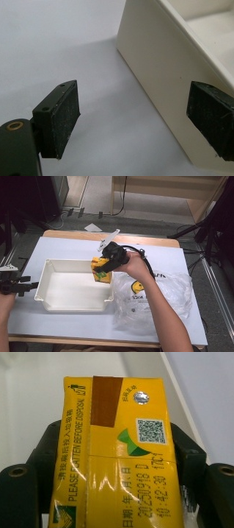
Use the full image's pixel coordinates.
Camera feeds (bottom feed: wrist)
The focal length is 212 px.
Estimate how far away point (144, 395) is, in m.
0.086
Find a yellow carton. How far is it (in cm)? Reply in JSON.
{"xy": [114, 459], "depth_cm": 7.4}
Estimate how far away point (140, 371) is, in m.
0.278
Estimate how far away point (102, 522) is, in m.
0.065
